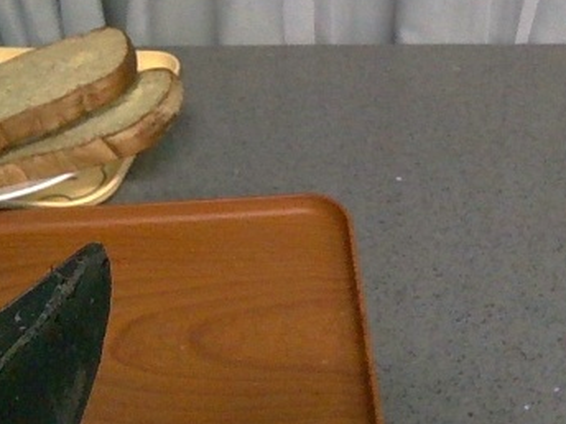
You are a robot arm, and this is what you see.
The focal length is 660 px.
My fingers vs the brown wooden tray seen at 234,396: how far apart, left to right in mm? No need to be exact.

left: 58 millimeters

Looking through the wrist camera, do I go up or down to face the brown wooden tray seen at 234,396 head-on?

down

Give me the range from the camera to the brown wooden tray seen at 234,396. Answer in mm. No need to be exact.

344 millimeters

